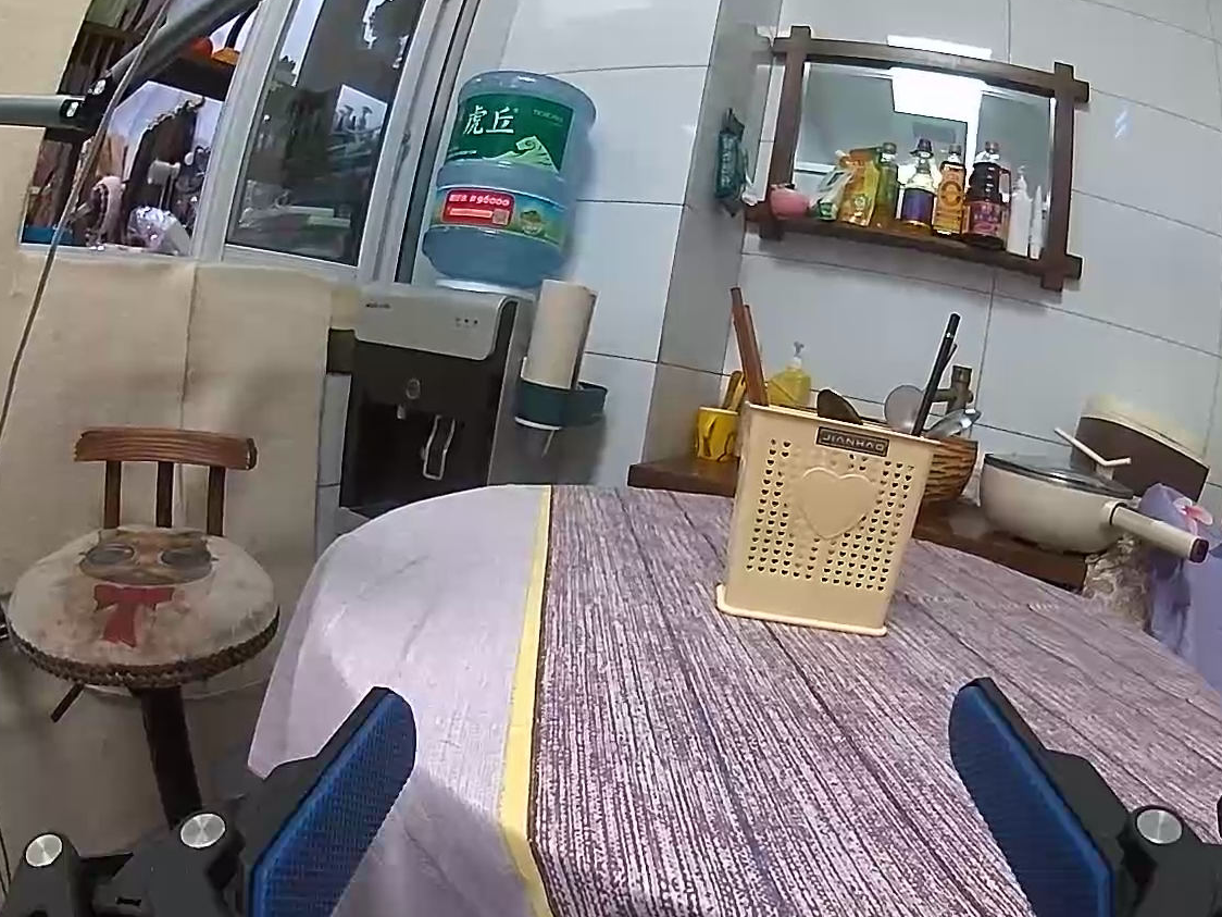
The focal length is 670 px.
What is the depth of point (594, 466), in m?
1.257
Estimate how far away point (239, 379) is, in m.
0.870
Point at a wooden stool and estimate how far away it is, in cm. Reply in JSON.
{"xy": [151, 610], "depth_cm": 47.3}
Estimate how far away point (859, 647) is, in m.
0.462
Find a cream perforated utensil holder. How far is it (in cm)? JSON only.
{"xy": [828, 497], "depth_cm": 47.2}
